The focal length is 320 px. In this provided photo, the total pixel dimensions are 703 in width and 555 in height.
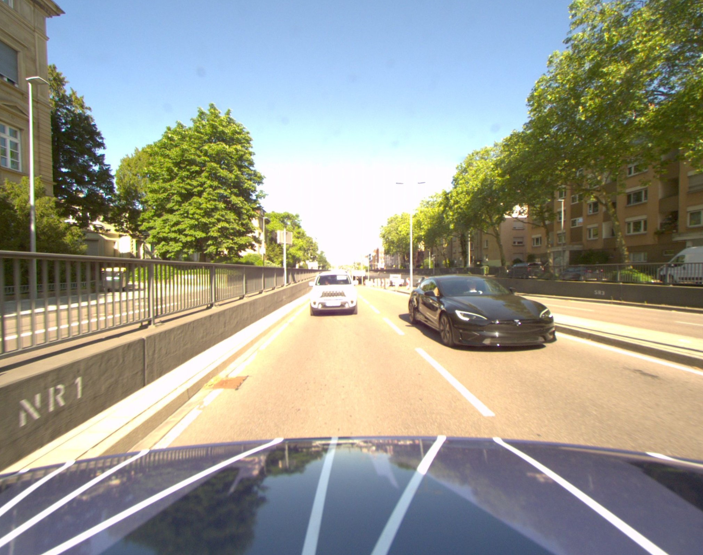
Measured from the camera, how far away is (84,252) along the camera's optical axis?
585 inches

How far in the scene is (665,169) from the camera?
92.1 ft

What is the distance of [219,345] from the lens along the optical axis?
249 inches

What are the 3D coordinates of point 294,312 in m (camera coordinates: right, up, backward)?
(-2.57, -1.53, -13.87)

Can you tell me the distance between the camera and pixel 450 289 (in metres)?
8.42

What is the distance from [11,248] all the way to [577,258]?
45520mm

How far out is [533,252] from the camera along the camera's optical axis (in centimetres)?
4663

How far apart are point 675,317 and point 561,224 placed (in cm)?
3231

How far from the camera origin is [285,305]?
1462cm

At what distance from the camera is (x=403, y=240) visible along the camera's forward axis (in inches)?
2969

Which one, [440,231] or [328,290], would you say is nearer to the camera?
[328,290]

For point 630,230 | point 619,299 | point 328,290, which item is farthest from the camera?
point 630,230

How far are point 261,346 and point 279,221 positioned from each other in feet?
204

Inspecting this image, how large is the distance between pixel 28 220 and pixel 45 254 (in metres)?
2.41

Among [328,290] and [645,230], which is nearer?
[328,290]

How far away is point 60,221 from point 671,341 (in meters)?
22.3

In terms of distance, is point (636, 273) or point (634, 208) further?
point (634, 208)

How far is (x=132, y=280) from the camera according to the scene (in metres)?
4.19

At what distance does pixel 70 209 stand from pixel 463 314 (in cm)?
2742

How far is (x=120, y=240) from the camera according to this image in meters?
38.0

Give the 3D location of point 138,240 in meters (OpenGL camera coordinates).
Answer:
(-22.76, 3.96, -32.43)

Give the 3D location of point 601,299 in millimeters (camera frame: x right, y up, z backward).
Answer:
(13405, -1188, -17782)

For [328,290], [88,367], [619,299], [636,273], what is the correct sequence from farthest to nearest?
1. [636,273]
2. [619,299]
3. [328,290]
4. [88,367]
